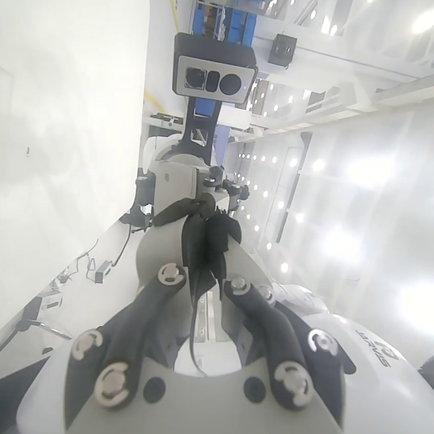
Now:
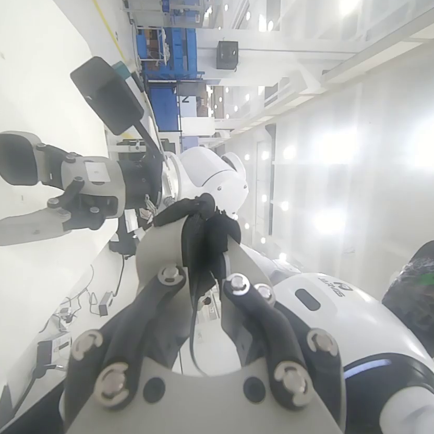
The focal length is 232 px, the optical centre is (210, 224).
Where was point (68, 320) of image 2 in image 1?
[62, 280]
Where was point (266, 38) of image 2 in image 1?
[326, 41]
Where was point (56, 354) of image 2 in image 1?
[43, 312]
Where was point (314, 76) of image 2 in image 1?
[366, 92]
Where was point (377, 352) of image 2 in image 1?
out of view
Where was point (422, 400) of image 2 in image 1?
out of view
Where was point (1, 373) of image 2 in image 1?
out of view
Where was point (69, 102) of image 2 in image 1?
[111, 50]
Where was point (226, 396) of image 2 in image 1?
on the gripper
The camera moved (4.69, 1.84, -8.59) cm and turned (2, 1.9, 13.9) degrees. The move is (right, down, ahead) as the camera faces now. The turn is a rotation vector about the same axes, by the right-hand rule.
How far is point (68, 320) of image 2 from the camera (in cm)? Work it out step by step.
In image 1: (62, 280)
Lens distortion: small
Without the rotation = (62, 280) rotated by (-2, -1.9, -13.9) degrees = (69, 326)
Parallax in y = 326 − 320 = 6 px, too small to triangulate
Depth by eye ≈ 172.5 cm
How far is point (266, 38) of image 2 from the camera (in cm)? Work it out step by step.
In image 1: (326, 41)
Lens distortion: small
Without the rotation = (326, 41) rotated by (-2, -1.9, -13.9) degrees = (269, 35)
Parallax in x = 269 − 266 = 3 px, too small to triangulate
Depth by eye ≈ 455.3 cm
